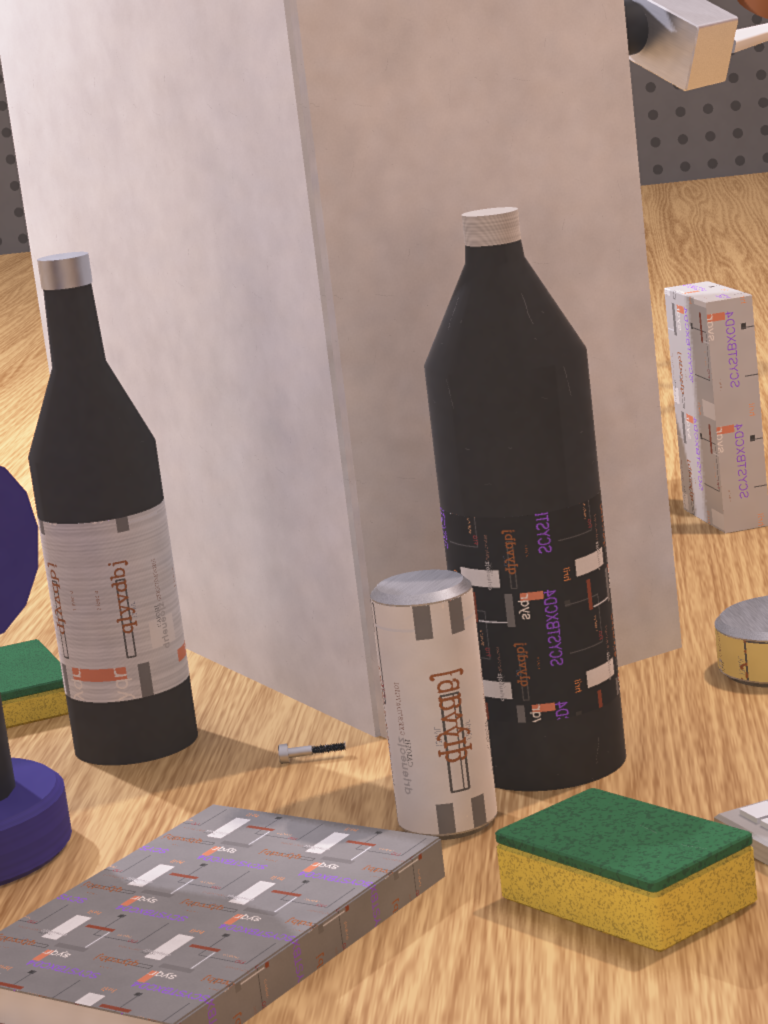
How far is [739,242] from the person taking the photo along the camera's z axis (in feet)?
10.323

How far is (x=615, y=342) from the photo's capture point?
55.09 inches

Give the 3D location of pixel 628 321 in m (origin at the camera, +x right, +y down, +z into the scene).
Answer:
(0.149, -0.116, 1.402)

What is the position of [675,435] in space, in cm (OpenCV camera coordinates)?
(26.0, -6.8, 204.8)

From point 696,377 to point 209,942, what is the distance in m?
0.787

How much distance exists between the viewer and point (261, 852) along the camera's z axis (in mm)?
1155

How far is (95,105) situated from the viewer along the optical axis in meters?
1.515

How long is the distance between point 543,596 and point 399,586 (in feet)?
0.282

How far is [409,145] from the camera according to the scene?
1306 millimetres

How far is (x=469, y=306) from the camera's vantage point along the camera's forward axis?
3.960ft

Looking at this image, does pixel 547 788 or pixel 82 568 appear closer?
pixel 547 788

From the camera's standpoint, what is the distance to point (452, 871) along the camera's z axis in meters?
1.156

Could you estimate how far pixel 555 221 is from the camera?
4.474 feet

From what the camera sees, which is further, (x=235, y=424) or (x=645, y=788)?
(x=235, y=424)

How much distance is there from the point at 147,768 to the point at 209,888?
24.9cm

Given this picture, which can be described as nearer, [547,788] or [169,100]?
[547,788]

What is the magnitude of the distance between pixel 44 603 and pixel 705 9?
0.714 meters

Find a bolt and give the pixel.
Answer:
[306,750]

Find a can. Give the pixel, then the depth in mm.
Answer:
(434,703), 1175 mm
